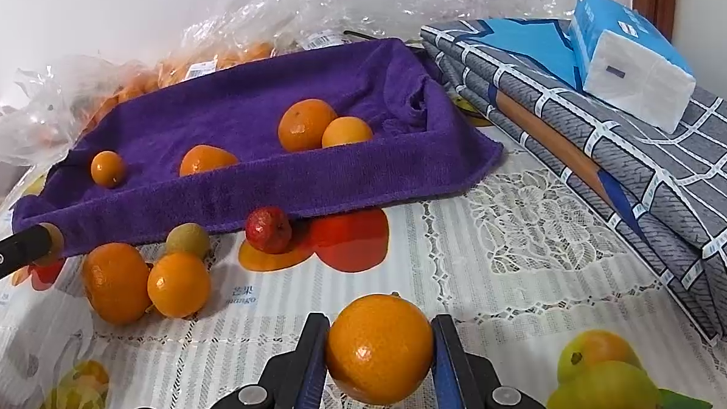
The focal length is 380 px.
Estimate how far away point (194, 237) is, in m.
0.183
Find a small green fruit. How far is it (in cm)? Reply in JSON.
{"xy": [188, 239], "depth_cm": 18.1}
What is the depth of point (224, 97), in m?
0.348
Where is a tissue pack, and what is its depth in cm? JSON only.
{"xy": [631, 59], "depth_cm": 20.1}
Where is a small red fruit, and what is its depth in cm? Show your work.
Position in the image: (267, 230)
Endpoints: (245, 230), (291, 230)
Apparent size = 291 - 245 = 46 px
Physical size ≈ 2.4 cm
Distance from the camera = focal length * physical size / apparent size = 380 * 2.4 / 46 = 19.8 cm
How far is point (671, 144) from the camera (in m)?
0.208
